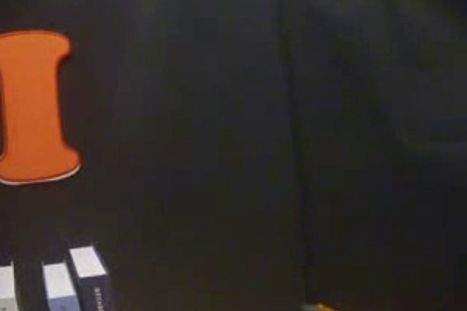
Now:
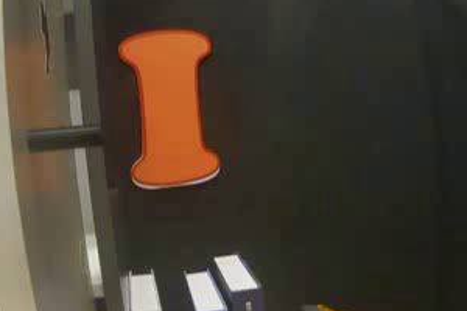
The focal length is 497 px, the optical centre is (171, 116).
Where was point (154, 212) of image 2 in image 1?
[18, 207]
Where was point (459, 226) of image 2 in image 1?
[322, 219]
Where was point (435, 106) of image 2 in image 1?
[293, 105]
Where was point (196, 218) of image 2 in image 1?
[56, 213]
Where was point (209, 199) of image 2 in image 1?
[68, 195]
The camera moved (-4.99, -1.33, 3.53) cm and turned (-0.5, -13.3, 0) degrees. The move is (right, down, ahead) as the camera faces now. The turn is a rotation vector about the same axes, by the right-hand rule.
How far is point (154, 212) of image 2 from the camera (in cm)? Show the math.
Match in image 1: (18, 207)
Lens distortion: too large to triangulate
Depth by eye ≈ 89.4 cm
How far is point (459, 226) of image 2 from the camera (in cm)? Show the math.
Match in image 1: (322, 219)
Lens distortion: too large to triangulate
Depth by eye ≈ 94.8 cm
